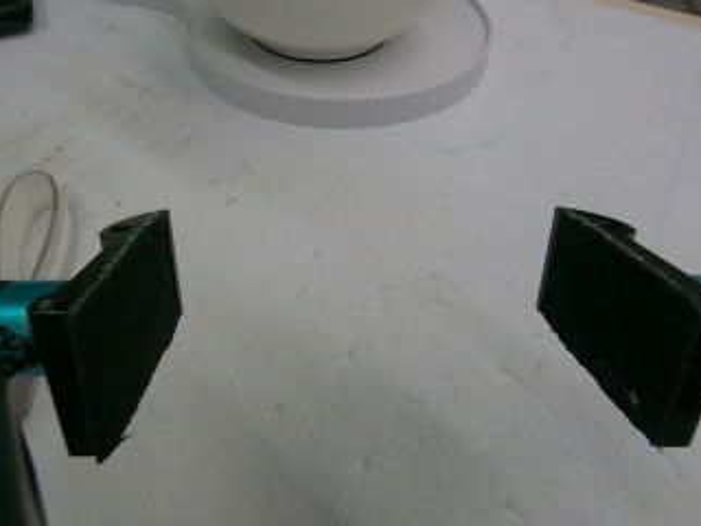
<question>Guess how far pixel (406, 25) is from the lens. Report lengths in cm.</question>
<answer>Approx. 21.6 centimetres</answer>
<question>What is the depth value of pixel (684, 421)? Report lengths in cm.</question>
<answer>Approx. 7.7 centimetres</answer>
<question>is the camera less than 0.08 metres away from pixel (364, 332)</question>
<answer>Nope</answer>
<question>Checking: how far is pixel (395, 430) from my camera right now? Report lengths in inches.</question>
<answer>Approx. 5.3 inches</answer>
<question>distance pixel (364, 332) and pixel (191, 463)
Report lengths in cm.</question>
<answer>Approx. 6.3 centimetres</answer>
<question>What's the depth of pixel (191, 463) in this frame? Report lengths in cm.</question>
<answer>Approx. 12.5 centimetres</answer>
